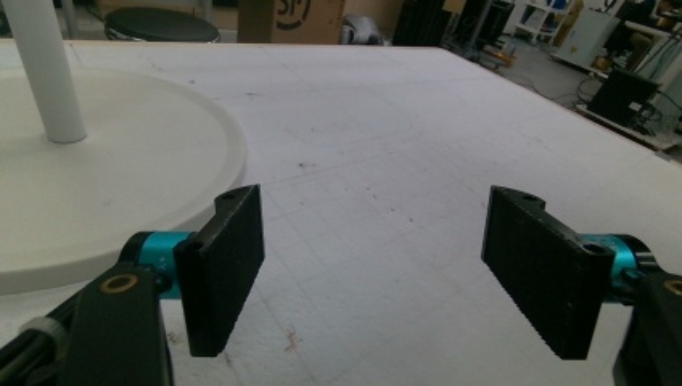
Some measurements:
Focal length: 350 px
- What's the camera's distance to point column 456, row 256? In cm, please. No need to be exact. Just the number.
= 22
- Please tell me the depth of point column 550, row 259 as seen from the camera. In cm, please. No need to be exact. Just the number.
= 8
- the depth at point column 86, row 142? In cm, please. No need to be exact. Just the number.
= 21
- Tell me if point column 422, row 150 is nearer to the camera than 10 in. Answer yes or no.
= no
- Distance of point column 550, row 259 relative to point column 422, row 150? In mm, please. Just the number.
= 258
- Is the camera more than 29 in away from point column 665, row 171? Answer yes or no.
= no
